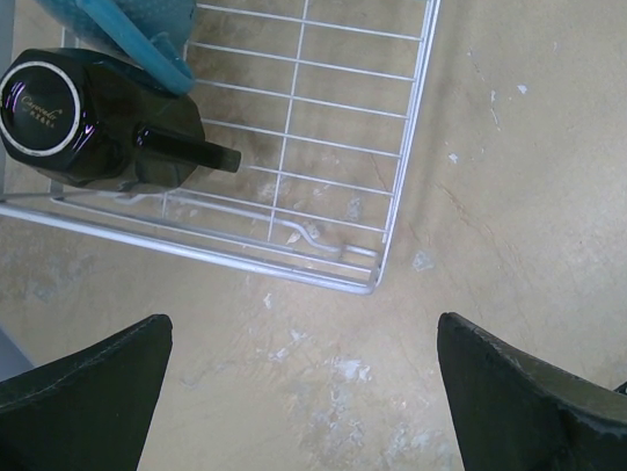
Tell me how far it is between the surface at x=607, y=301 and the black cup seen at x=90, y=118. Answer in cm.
37.8 cm.
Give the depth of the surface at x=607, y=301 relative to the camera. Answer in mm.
343 mm.
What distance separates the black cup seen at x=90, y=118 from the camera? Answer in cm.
23.1 cm.
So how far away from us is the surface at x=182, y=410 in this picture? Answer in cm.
41.3 cm.
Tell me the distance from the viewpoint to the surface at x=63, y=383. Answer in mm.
88 mm.
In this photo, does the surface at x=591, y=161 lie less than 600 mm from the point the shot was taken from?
Yes.
